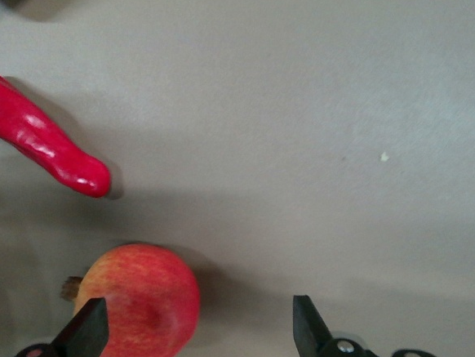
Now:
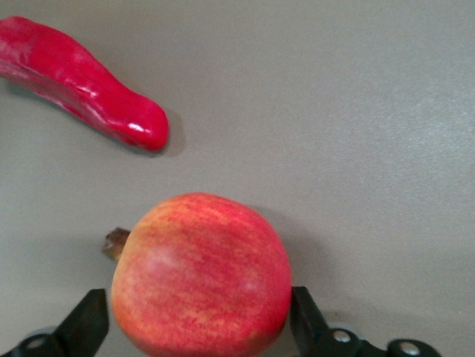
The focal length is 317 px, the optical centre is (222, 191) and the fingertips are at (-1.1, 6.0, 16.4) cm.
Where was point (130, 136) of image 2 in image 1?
[79, 189]
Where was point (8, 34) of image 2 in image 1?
out of view
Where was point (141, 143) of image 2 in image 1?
[88, 194]
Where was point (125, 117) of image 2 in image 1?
[75, 173]
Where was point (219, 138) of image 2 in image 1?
[151, 186]
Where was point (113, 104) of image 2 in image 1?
[65, 162]
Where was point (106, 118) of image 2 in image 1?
[60, 174]
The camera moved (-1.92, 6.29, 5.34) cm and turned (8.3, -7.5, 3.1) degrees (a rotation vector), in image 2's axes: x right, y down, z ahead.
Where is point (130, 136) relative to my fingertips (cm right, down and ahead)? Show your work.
In image 1: (79, 189)
Lens distortion: small
Corrected for the turn = (79, 189) rotated by (-8.3, 7.5, -3.1) degrees = (126, 241)
Parallax in y = 241 - 136 = 105 px
Pixels from centre = 241 - 191 = 50 px
Depth = (focal length * move down - pixels from centre * move ahead) / parallax = (317 * 6.29 - 50 * 5.34) / 105 = (1993.93 - 267) / 105 = 1726.93 / 105 = 16.4 cm
Right of the camera = (x - centre x) * depth / focal length = (130 - 222) * 16.4 / 317 = -4.8 cm
Down from the camera = (y - centre y) * depth / focal length = (136 - 191) * 16.4 / 317 = -2.8 cm
Offset = (right, down, depth) - fingertips = (-4.8, -2.8, 16.4) - (-1.1, 6.0, 16.4) = (-3.7, -8.8, 0.0) cm
Between the fingers? no
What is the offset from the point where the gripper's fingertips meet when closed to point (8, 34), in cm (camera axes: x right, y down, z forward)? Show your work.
In image 1: out of view, so can't triangulate
Depth: about 17.0 cm
Right of the camera = (x - centre x) * depth / focal length = (8 - 222) * 17.0 / 317 = -11.5 cm
Down from the camera = (y - centre y) * depth / focal length = (34 - 191) * 17.0 / 317 = -8.4 cm
Offset = (right, down, depth) - fingertips = (-11.5, -8.4, 17.0) - (-1.1, 6.0, 16.4) = (-10.4, -14.4, 0.6) cm
Between the fingers? no
